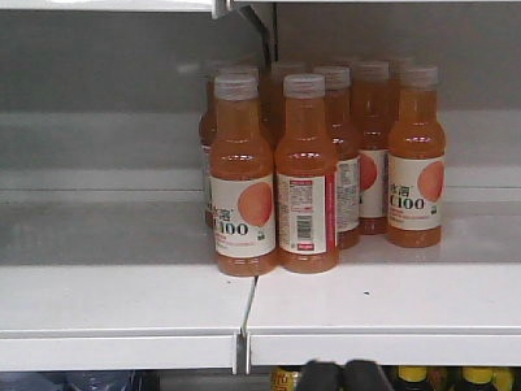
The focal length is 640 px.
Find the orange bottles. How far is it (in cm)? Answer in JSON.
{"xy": [307, 177], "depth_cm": 62.5}
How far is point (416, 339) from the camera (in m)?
0.564
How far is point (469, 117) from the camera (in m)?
0.840
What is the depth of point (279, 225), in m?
0.657
